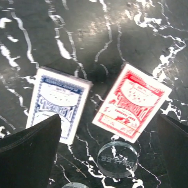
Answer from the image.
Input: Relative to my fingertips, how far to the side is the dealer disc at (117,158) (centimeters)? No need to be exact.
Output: right 1 centimeter
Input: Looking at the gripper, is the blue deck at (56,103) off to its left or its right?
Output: left
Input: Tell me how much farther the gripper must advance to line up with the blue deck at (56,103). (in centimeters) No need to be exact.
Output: 5 centimeters
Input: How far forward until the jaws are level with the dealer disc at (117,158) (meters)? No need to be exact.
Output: 0.01 meters
